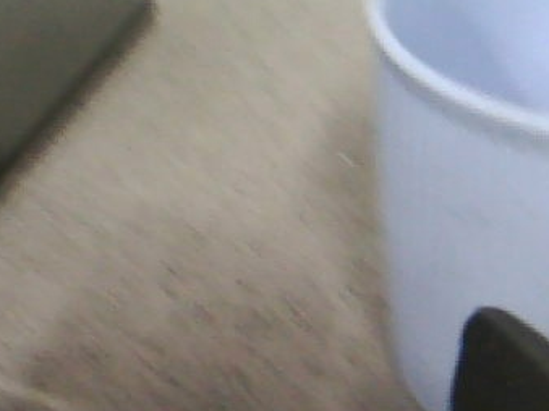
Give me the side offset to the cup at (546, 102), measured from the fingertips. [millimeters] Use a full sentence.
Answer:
Lining my fingers up with the cup at (546, 102) takes a sideways move of 84mm right.
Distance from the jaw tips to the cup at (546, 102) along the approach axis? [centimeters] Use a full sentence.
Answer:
The forward offset of the cup at (546, 102) from the gripper's fingertips along the approach axis is 9.2cm.
